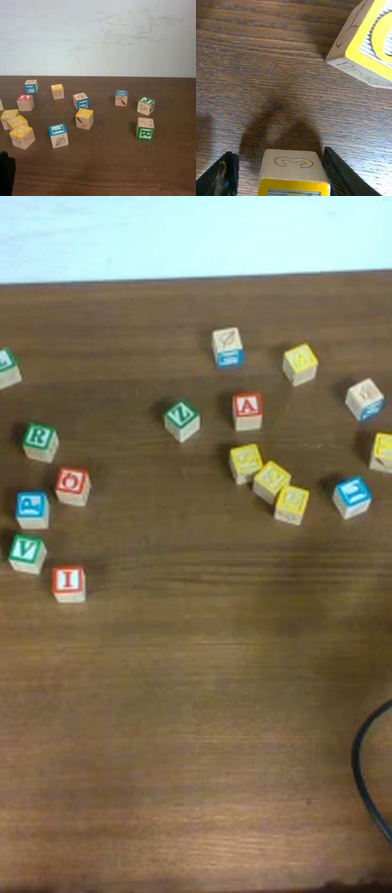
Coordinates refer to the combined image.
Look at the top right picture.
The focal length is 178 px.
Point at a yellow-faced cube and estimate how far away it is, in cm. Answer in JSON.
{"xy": [293, 170], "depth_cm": 7.9}
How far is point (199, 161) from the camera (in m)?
0.106
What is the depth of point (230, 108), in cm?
10.1
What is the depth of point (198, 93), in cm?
10.1
